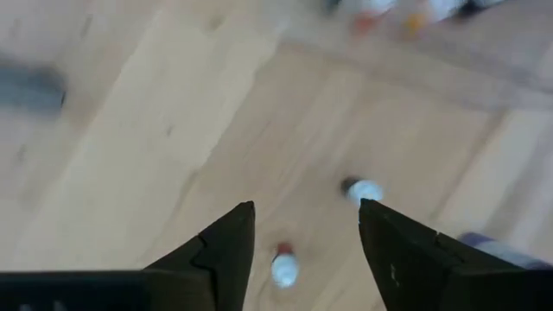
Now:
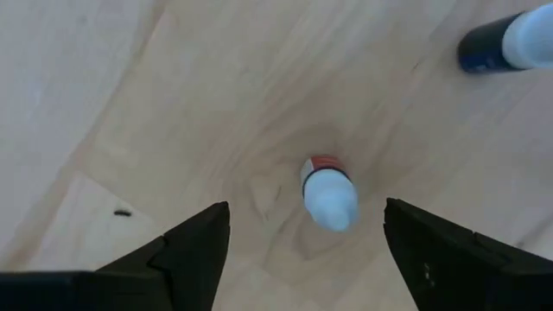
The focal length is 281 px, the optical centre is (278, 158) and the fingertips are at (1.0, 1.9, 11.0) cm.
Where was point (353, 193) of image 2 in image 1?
[296, 264]
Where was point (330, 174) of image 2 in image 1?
[285, 256]
